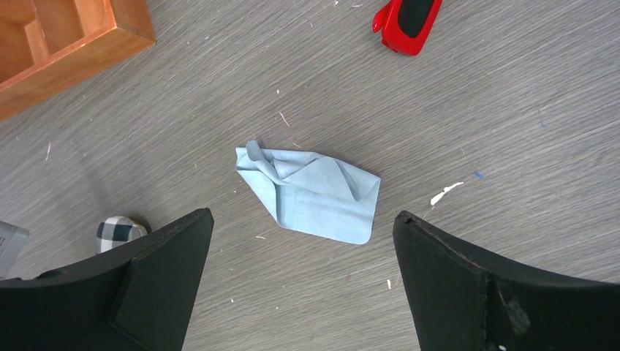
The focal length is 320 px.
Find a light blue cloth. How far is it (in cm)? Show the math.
Pixel: (317, 194)
Opposite edges: (242, 176), (374, 208)
Span in the image = √((374 − 242)² + (208 − 176)²) = 136 px
Physical span ≈ 12.1 cm
Depth = focal length × physical span ÷ span in the image = 320 × 12.1 ÷ 136 = 28.5 cm
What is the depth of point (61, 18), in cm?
32.6
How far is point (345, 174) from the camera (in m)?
0.265
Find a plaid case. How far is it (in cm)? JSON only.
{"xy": [119, 230], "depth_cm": 31.8}
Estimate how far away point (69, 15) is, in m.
0.332
